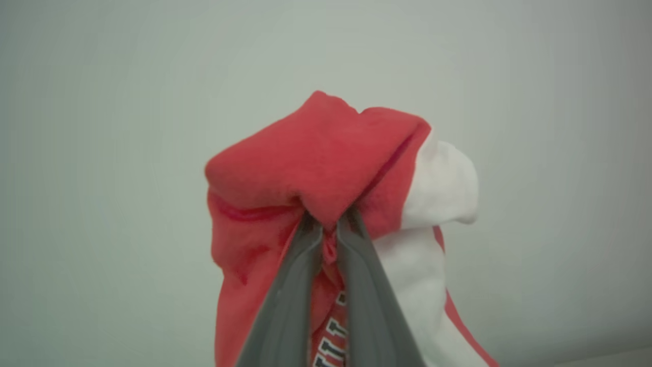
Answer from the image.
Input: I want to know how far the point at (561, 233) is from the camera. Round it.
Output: about 17 inches
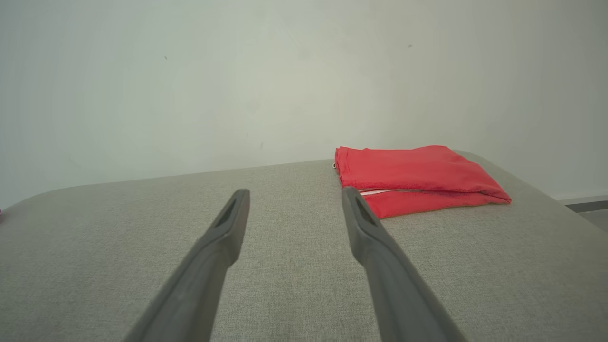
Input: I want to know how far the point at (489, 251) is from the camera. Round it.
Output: about 9 inches
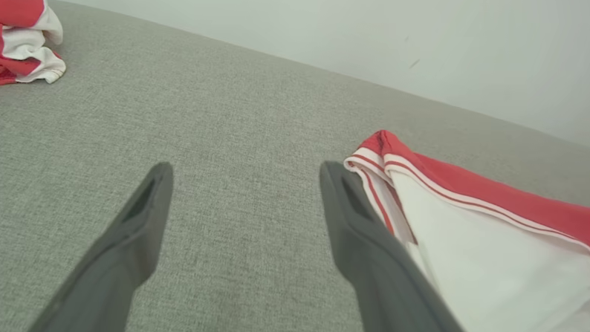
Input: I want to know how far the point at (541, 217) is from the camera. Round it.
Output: about 11 inches
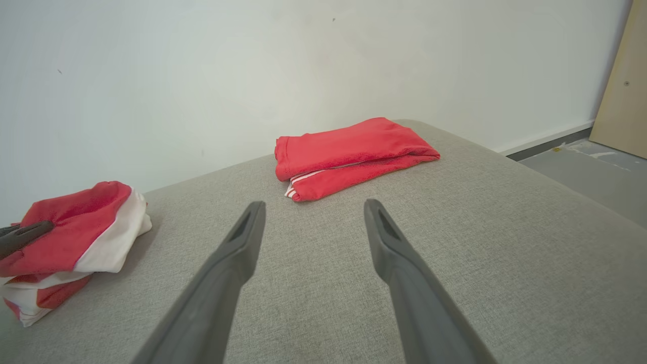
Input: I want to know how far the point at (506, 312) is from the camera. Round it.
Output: about 6 inches
